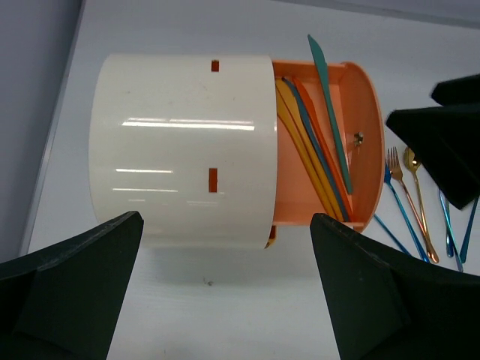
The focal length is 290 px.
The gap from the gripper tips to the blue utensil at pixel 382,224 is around 44.3 cm.
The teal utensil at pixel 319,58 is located 26.2 cm from the end effector's fingertips.
